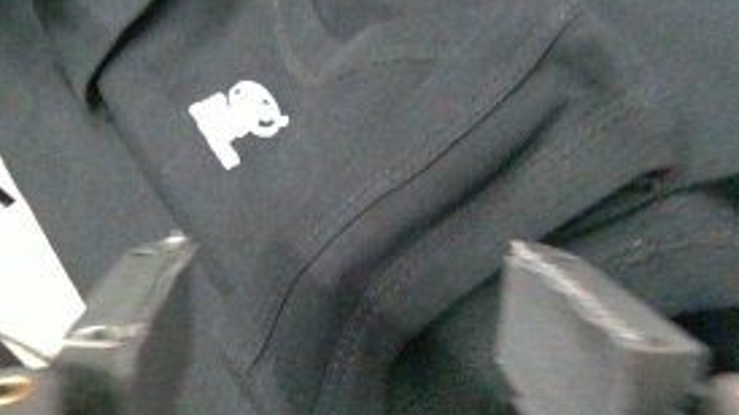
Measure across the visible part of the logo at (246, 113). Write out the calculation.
Real size ≈ 2.3 cm
Opposite edges: (207, 140), (270, 98)
Size in the image = √((270 − 207)² + (140 − 98)²) = 76 px
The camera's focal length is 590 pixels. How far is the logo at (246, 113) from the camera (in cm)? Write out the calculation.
Depth = focal length × real size / size in the image = 590 × 2.3 / 76 = 17.9 cm
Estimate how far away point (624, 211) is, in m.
0.12
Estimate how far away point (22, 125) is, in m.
0.23
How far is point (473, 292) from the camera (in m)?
0.13
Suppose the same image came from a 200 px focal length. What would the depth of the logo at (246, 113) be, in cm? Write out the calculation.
Depth = focal length × real size / size in the image = 200 × 2.3 / 76 = 6.1 cm
